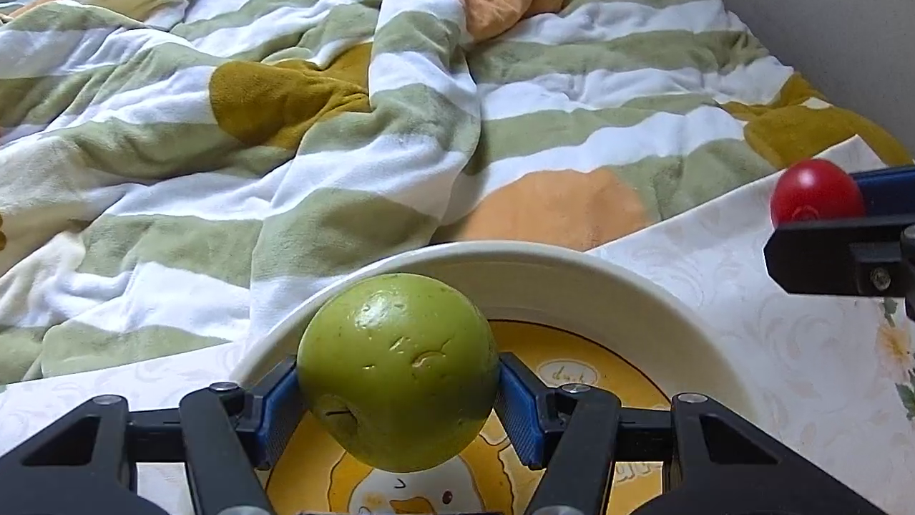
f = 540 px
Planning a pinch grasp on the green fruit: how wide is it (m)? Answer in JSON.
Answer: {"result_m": 0.048}
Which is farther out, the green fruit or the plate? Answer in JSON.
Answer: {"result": "plate"}
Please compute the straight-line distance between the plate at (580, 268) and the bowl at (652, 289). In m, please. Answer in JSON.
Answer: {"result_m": 0.027}
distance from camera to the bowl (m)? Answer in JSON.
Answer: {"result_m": 0.174}
